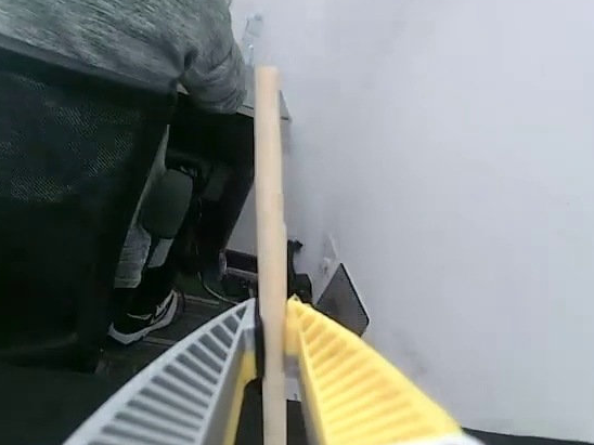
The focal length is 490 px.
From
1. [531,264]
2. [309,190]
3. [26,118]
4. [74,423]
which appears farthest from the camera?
[309,190]

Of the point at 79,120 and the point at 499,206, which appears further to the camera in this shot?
the point at 499,206

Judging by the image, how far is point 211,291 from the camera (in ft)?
4.85

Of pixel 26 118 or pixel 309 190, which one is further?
pixel 309 190

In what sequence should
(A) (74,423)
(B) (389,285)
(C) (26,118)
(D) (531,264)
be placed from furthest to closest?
(B) (389,285)
(D) (531,264)
(C) (26,118)
(A) (74,423)

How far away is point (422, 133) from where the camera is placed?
1.03m

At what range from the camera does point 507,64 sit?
842 mm

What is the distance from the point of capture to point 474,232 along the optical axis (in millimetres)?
884

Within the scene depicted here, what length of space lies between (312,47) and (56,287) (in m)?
1.02

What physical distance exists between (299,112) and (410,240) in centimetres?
61.3

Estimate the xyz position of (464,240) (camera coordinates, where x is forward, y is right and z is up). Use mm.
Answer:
(903, 306, -34)

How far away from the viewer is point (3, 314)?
2.362 feet

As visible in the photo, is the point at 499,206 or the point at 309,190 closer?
the point at 499,206

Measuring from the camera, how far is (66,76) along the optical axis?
54.9cm

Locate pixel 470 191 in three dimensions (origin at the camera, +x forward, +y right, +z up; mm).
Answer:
(895, 314, 57)

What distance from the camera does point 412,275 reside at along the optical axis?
40.78 inches

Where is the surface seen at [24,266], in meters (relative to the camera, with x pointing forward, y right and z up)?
(0.688, -0.380, -0.062)

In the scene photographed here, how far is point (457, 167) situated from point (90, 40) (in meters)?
0.65

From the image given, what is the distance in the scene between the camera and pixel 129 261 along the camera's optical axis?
0.83m

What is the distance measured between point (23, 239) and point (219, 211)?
2.836 ft

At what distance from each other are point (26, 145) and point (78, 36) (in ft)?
0.48

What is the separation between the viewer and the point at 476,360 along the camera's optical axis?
2.802ft

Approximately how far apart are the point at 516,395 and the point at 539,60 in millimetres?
528
